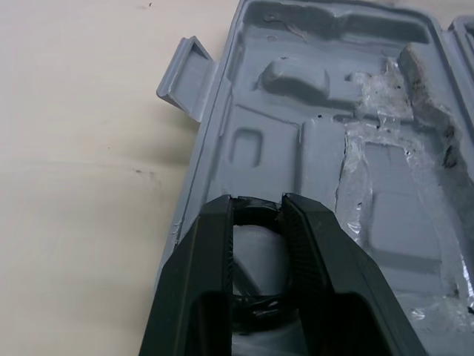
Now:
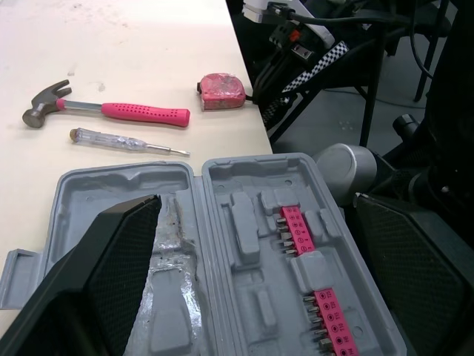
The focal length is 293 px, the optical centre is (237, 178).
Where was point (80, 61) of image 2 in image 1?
out of view
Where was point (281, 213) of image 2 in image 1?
out of view
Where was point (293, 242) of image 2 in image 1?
out of view
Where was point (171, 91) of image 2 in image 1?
out of view
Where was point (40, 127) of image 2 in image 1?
out of view
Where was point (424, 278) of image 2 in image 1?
on the gripper
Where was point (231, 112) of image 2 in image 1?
out of view
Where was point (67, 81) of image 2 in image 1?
out of view
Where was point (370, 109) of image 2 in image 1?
out of view
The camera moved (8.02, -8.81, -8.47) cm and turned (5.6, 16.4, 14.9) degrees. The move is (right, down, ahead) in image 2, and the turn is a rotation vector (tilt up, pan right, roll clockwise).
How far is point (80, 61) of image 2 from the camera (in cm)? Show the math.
In image 1: out of view, so can't triangulate
Depth by eye: about 41.2 cm
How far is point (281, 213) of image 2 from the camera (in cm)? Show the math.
In image 1: out of view, so can't triangulate
Depth by eye: about 27.1 cm
